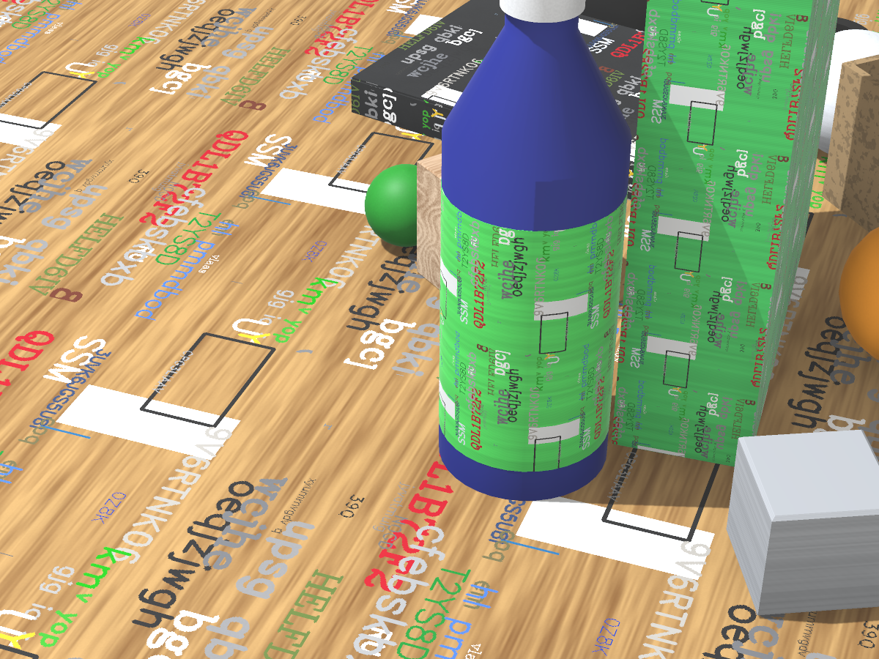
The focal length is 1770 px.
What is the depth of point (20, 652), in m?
0.63
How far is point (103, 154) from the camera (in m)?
0.93
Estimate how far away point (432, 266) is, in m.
0.83
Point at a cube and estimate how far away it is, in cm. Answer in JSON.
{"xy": [806, 520], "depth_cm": 62.6}
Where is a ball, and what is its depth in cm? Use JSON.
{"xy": [393, 205], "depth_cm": 83.5}
